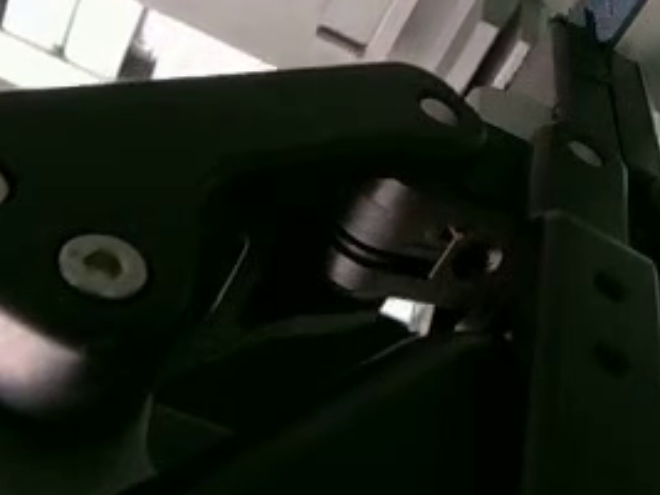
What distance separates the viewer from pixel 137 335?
73 millimetres

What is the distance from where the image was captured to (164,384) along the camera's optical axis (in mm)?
82

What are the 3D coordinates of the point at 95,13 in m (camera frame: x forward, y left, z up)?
(0.261, 0.059, 0.060)

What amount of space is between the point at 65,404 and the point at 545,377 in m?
0.04

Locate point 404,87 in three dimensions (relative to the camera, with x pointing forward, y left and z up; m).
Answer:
(0.114, -0.009, 0.019)

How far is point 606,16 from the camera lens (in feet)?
0.52

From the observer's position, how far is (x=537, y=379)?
77 millimetres

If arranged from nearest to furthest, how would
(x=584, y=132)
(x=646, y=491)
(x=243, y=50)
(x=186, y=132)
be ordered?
(x=646, y=491) → (x=186, y=132) → (x=584, y=132) → (x=243, y=50)

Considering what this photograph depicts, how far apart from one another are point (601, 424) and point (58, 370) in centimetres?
4.0

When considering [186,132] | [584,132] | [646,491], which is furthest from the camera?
[584,132]

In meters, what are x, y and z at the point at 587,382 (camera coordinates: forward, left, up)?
(0.079, -0.021, -0.011)

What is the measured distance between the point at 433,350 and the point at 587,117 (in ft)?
0.19

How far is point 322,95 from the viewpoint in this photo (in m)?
0.11

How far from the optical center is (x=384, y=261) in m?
0.11

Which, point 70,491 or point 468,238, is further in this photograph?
point 468,238

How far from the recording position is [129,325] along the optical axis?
0.241 feet

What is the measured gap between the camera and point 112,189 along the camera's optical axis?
8.4cm

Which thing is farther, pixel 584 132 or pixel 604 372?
pixel 584 132

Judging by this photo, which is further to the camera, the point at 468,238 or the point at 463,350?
the point at 468,238

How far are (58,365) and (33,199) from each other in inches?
0.58

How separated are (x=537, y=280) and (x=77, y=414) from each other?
40mm

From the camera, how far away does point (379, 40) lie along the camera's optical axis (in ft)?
0.76
